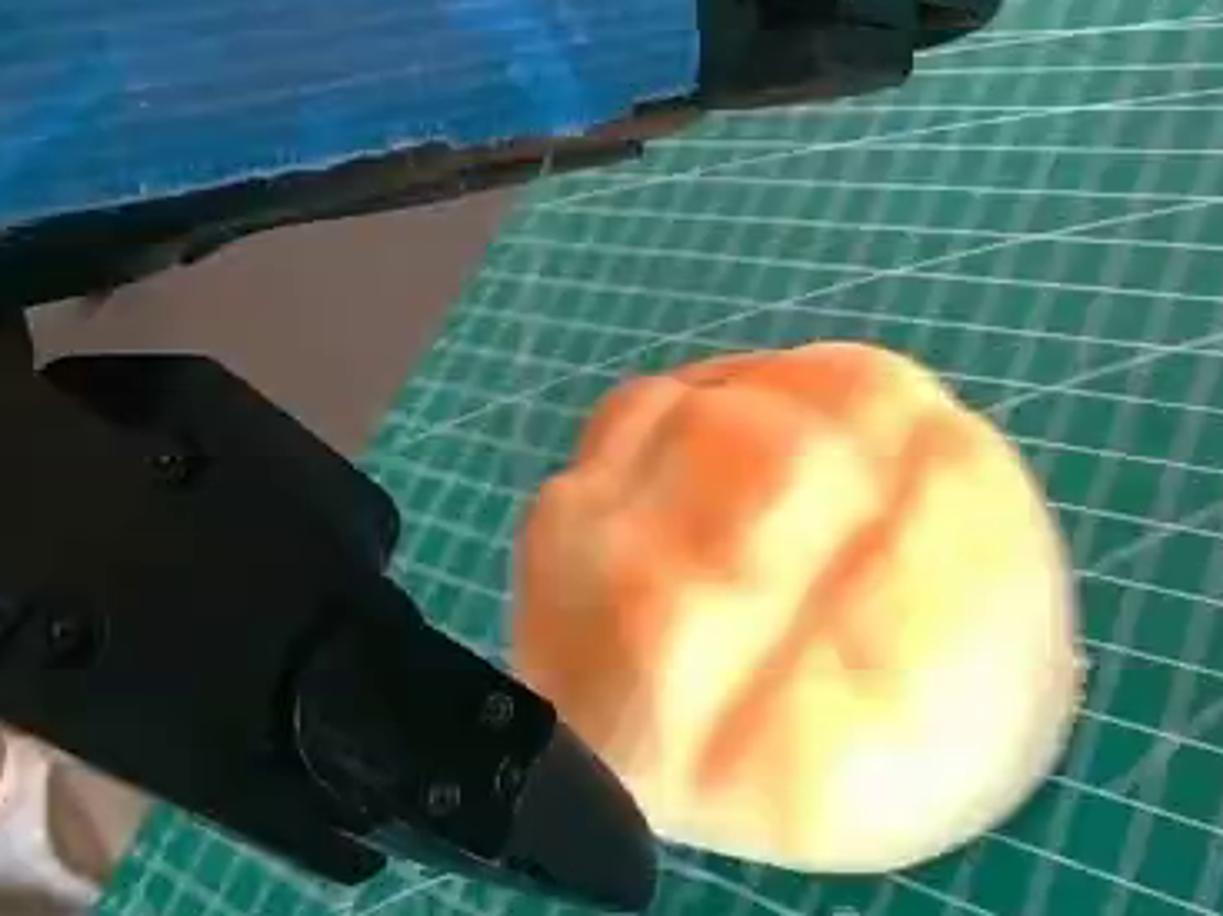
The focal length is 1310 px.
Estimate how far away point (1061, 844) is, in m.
0.168
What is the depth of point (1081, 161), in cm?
23.1
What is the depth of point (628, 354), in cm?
26.1
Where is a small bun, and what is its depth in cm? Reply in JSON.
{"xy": [808, 601], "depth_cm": 15.7}
